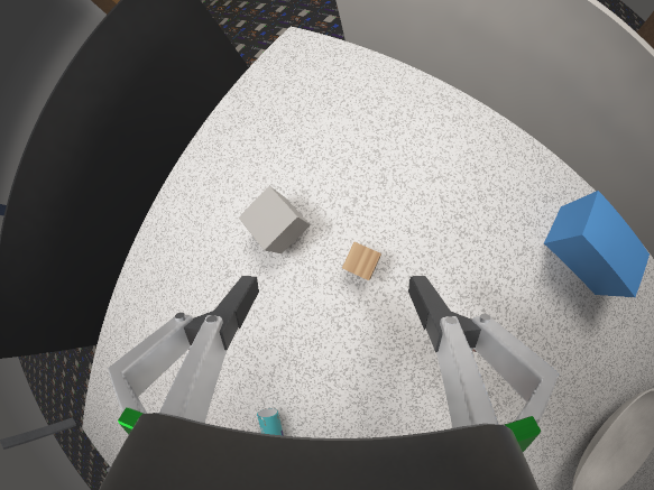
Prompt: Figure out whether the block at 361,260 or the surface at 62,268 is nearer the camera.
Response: block at 361,260

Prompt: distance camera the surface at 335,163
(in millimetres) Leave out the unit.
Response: 242

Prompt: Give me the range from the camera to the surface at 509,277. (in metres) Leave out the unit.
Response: 0.198

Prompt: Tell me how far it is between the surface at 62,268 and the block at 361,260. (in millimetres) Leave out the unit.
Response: 600

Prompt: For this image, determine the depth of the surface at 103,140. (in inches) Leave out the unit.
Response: 13.4

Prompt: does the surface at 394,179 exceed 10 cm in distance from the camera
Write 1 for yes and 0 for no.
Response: 1

